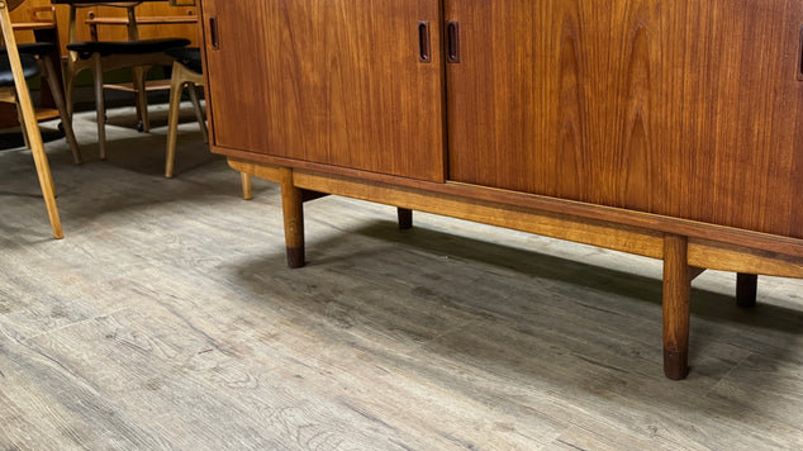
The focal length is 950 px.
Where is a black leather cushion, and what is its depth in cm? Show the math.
Pixel: (126, 46)
Edges: (70, 50), (190, 42)
Size in the image = sqrt((190 - 70)**2 + (50 - 42)**2) = 120 px
Actual size ~ 48.2 cm
Depth = focal length * actual size / size in the image = 950 * 48.2 / 120 = 381.6 cm
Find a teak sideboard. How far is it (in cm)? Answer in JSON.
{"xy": [576, 53], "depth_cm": 180.2}
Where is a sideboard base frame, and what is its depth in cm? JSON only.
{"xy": [559, 228], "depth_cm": 190.3}
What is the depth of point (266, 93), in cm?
231.7
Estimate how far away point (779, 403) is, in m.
1.80
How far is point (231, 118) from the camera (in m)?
2.43
